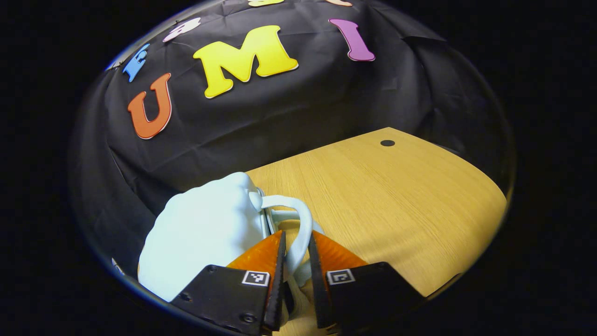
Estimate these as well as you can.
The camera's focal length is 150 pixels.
(1) How far is it from the surface at (366, 241) over to the surface at (315, 282)?
[A] 16.9 cm [B] 11.6 cm [C] 8.0 cm [D] 5.5 cm
Solution: [A]
(2) Is it the surface at (370, 95) or the surface at (361, 222) that's closer to the camera?
[A] the surface at (370, 95) [B] the surface at (361, 222)
Solution: [B]
(3) In this image, which is closer: the surface at (312, 105) or the surface at (366, 241)?
[A] the surface at (312, 105) [B] the surface at (366, 241)
Solution: [B]
(4) How far back from the lens is the surface at (399, 126)?
[A] 54.4 cm [B] 28.6 cm [C] 15.0 cm [D] 7.9 cm
Solution: [A]
(5) How far does the surface at (312, 105) sit from the surface at (399, 126)?
[A] 42.6 cm [B] 21.8 cm [C] 11.2 cm
Solution: [A]
